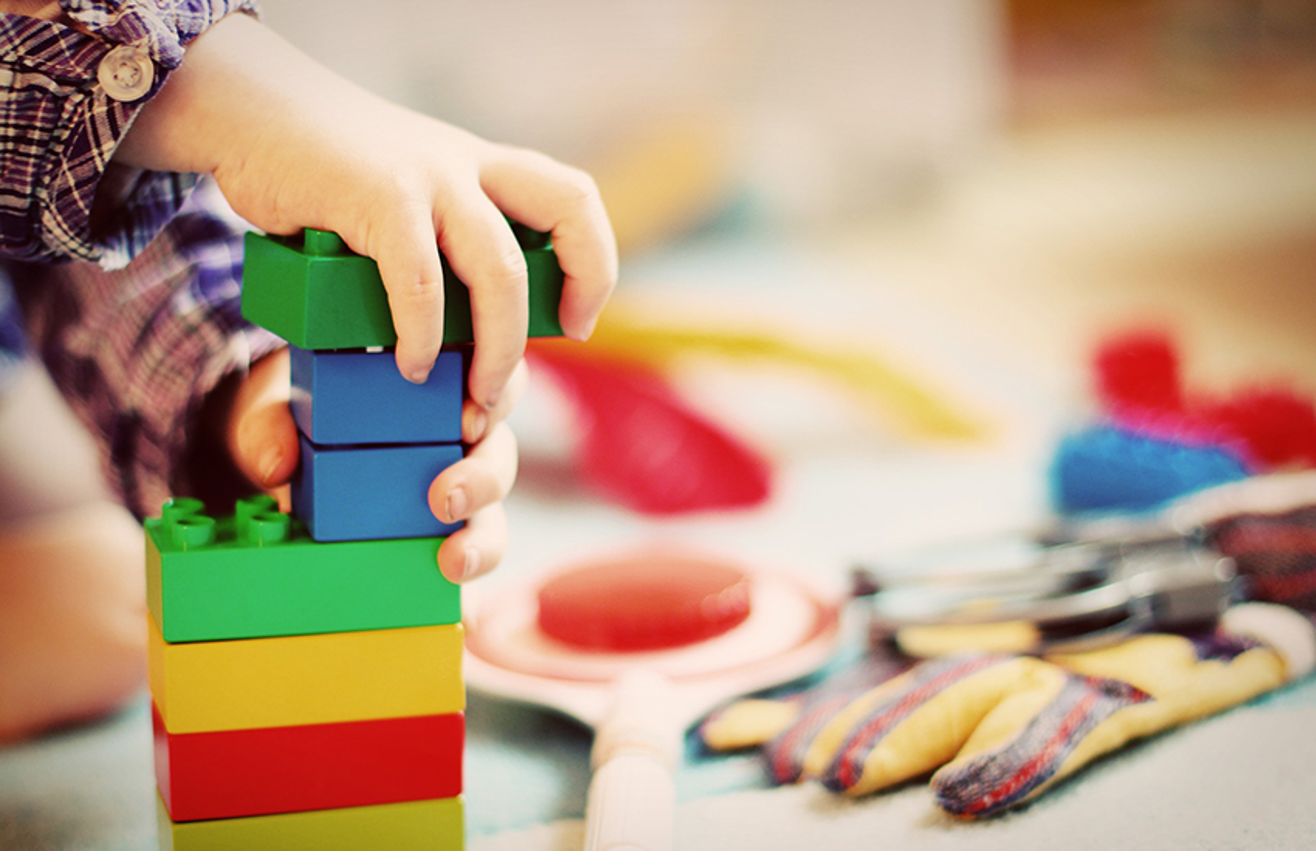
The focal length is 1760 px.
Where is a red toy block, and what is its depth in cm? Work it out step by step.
Pixel: (307, 766)
Opposite edges: (155, 775), (459, 757)
Span in pixels = sqrt((459 - 155)^2 + (775 - 757)^2) = 305 px
Actual span ≈ 6.4 cm
Depth = focal length * actual span / span in pixels = 1760 * 6.4 / 305 = 36.9 cm
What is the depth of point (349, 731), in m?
0.371
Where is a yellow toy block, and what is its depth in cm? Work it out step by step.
Pixel: (307, 678)
Opposite edges: (152, 687), (459, 669)
Span in pixels = sqrt((459 - 152)^2 + (687 - 669)^2) = 308 px
Actual span ≈ 6.4 cm
Depth = focal length * actual span / span in pixels = 1760 * 6.4 / 308 = 36.6 cm
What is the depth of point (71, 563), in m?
0.492
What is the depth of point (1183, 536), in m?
0.496
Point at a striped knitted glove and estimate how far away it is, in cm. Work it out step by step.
Pixel: (1021, 710)
Opposite edges: (714, 748), (1313, 655)
Span in pixels = sqrt((1313 - 714)^2 + (748 - 655)^2) = 606 px
Actual span ≈ 14.5 cm
Depth = focal length * actual span / span in pixels = 1760 * 14.5 / 606 = 42.1 cm
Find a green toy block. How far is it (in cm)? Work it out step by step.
Pixel: (356, 293)
Opposite edges: (242, 290), (561, 296)
Span in pixels = sqrt((561 - 242)^2 + (296 - 290)^2) = 319 px
Actual span ≈ 6.5 cm
Depth = focal length * actual span / span in pixels = 1760 * 6.5 / 319 = 35.9 cm
